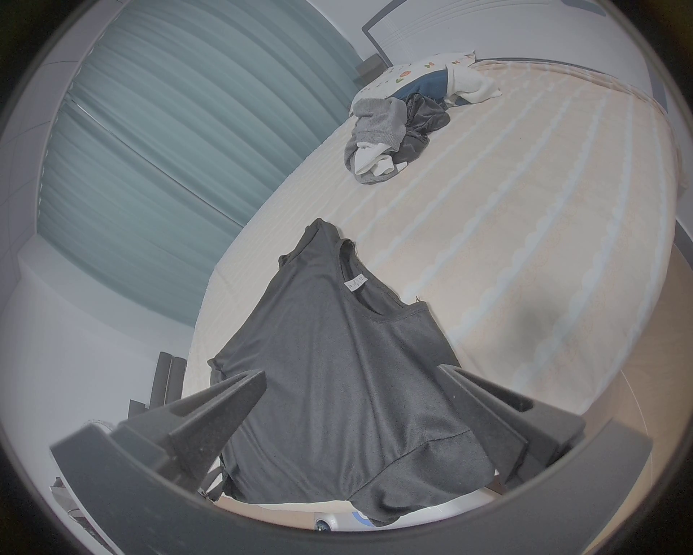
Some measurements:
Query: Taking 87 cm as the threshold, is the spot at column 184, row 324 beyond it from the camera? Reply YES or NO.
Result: YES.
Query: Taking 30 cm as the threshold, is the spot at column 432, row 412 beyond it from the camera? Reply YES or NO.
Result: NO.
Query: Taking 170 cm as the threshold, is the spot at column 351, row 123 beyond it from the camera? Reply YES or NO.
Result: NO.
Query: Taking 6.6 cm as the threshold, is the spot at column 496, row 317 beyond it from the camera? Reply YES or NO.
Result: YES.
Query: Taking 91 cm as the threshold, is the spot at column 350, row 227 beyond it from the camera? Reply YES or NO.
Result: NO.
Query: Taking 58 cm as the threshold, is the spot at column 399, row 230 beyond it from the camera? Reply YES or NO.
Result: NO.
